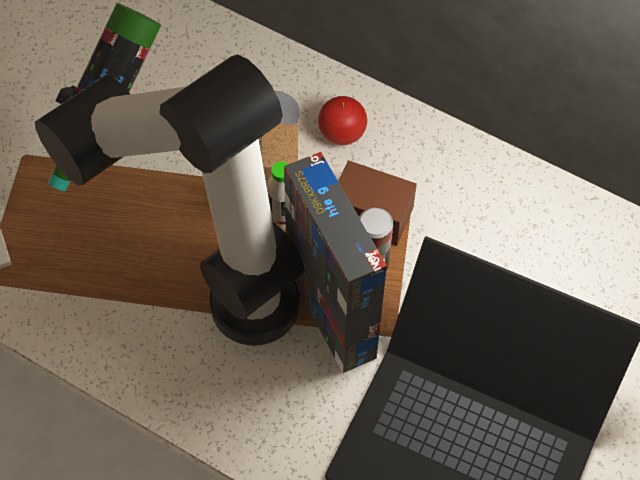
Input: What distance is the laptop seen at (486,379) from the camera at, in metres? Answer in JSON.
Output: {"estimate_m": 1.91}
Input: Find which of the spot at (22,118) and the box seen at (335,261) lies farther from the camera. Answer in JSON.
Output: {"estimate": "spot at (22,118)"}
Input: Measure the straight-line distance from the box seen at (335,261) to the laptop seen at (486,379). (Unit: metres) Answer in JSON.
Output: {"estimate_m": 0.34}
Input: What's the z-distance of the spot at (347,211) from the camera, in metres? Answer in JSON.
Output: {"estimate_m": 1.76}
